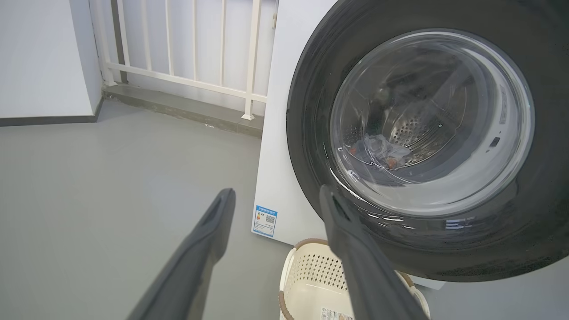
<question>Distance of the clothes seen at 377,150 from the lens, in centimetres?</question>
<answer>Roughly 49.4 centimeters from the viewpoint.</answer>
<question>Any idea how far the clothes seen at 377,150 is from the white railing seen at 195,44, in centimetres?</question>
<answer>That's roughly 103.8 centimeters.</answer>
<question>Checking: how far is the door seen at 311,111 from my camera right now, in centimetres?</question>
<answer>Depth: 43.0 centimeters.</answer>
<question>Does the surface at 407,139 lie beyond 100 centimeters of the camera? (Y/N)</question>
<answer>N</answer>
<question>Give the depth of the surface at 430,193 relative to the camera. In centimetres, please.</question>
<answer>Close to 47.4 centimeters.</answer>
